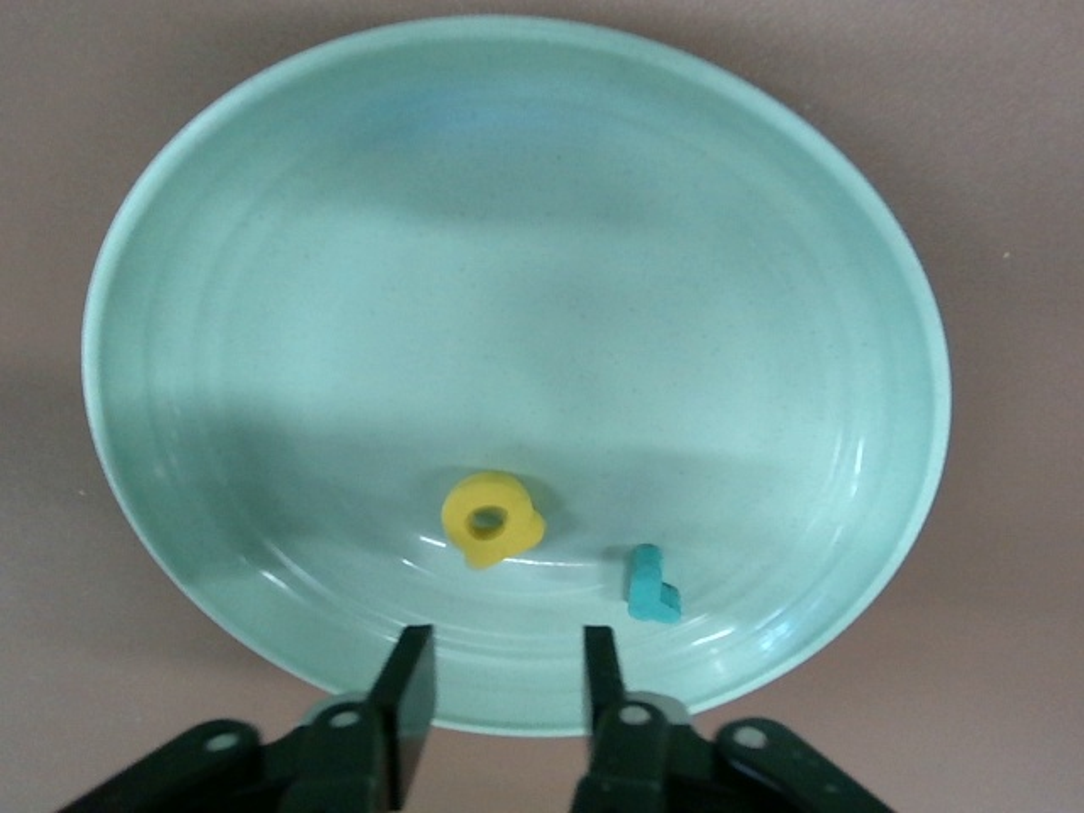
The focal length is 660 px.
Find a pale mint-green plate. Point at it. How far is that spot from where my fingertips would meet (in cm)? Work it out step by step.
Where the fingertips would meet: pixel (506, 662), depth ≈ 16.4 cm
Pale mint-green plate: pixel (536, 249), depth ≈ 14.6 cm
Forward = object depth − fingertip depth = 14.6 − 16.4 = -1.8 cm
Right of the fingertips ≈ 0.8 cm
Down from the fingertips ≈ -9.9 cm
Straight-line distance = √(forward² + right² + down²) = √((-1.8)² + 0.8² + (-9.9)²) = 10.1 cm
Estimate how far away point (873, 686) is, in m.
0.231
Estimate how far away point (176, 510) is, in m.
0.170
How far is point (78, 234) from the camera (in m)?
0.152
